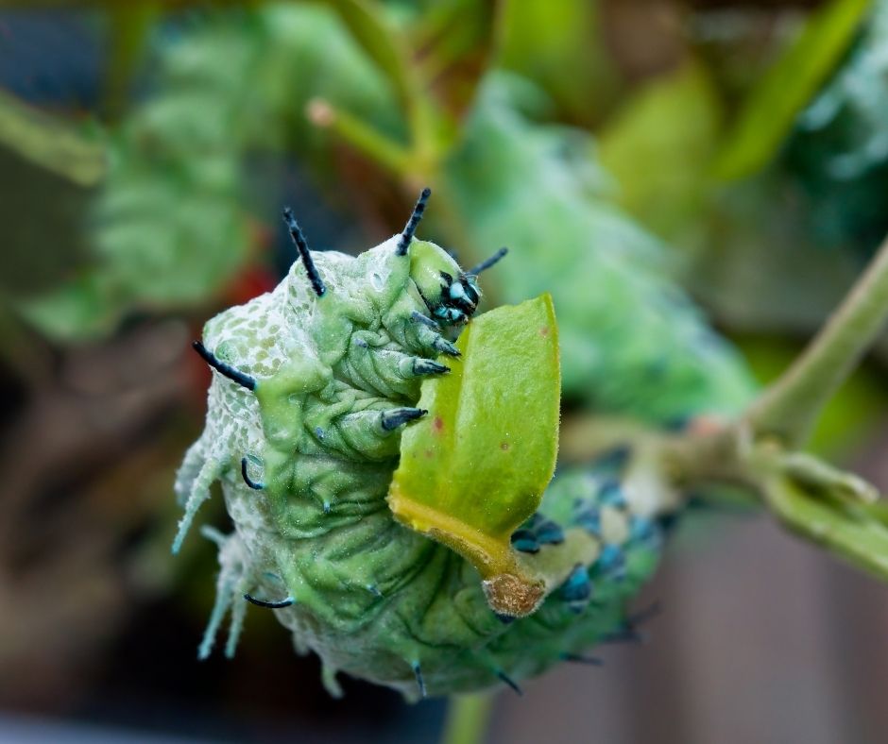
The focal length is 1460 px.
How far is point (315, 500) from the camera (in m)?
0.15
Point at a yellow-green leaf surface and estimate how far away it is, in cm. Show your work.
Pixel: (485, 436)
Endpoints: (451, 547), (530, 300)
Span in pixels = sqrt((530 - 451)^2 + (547 - 300)^2) = 259 px
True span ≈ 2.4 cm
Depth = focal length * true span / span in pixels = 1460 * 2.4 / 259 = 13.5 cm
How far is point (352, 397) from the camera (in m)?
0.15
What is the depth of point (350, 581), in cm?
15.2
